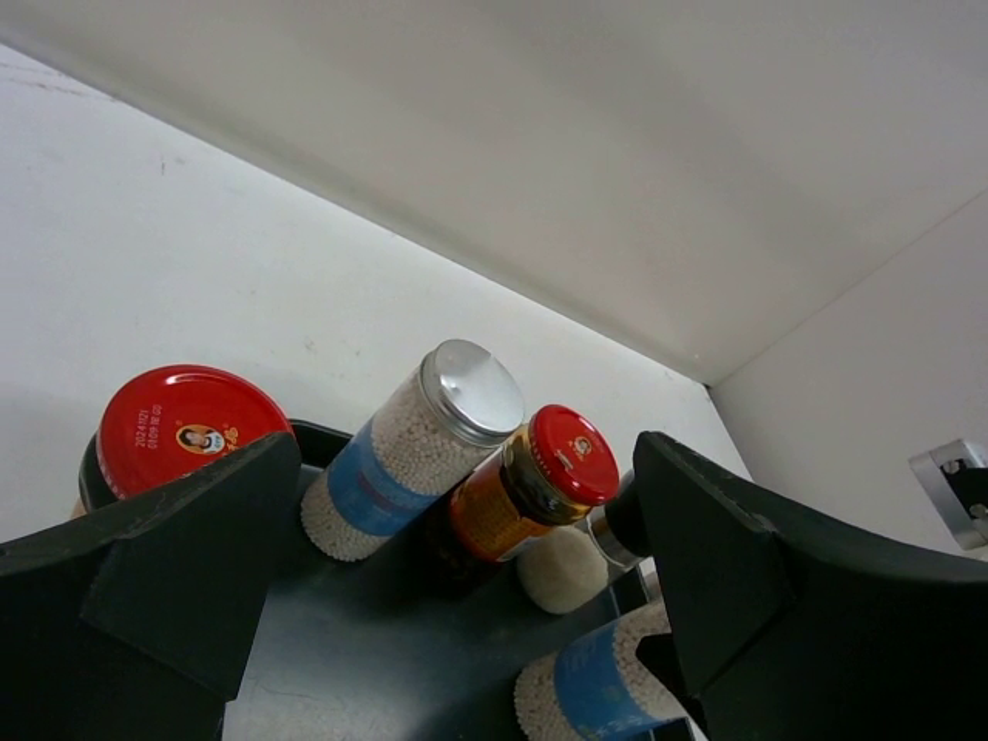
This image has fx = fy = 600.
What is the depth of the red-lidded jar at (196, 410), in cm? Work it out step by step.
Actual size ≈ 6.0 cm
Edge pixels: (95, 454), (254, 386)
Size in the image = sqrt((254 - 95)^2 + (454 - 386)^2) = 173 px
Distance = focal length * actual size / size in the image = 600 * 6.0 / 173 = 20.8 cm
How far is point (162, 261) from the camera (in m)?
0.423
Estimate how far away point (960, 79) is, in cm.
65.2
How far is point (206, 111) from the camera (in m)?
0.550
